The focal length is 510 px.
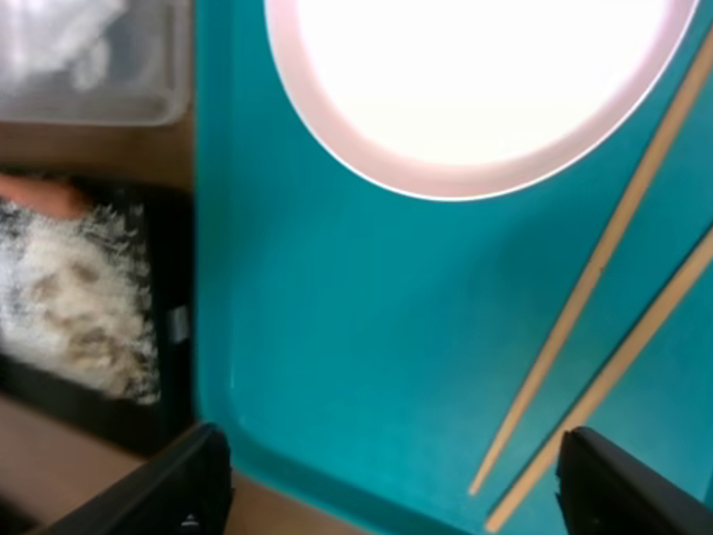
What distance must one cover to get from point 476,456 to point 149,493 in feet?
0.745

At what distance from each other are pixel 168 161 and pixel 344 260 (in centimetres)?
14.3

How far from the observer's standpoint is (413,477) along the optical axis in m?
0.288

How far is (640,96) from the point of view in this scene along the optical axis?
17.9 cm

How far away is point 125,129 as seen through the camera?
0.350 m

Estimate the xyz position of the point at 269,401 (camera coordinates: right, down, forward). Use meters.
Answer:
(-0.055, 0.086, 0.333)

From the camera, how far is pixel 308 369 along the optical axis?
0.311 meters

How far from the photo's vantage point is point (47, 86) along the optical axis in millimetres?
339

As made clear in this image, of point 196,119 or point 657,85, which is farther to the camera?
point 196,119

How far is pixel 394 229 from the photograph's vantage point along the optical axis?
0.262m

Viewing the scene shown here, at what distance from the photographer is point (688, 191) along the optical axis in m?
0.192

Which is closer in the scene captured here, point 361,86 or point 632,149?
point 632,149

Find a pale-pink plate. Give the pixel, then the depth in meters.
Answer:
(477,82), 0.223 meters

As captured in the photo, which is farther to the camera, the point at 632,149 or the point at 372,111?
the point at 372,111

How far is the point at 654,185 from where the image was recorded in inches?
7.77

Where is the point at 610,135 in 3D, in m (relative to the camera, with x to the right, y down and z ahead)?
(0.106, -0.055, 0.202)

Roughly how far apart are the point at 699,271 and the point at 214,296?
26.6cm

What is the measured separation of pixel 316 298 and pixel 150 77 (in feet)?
0.558
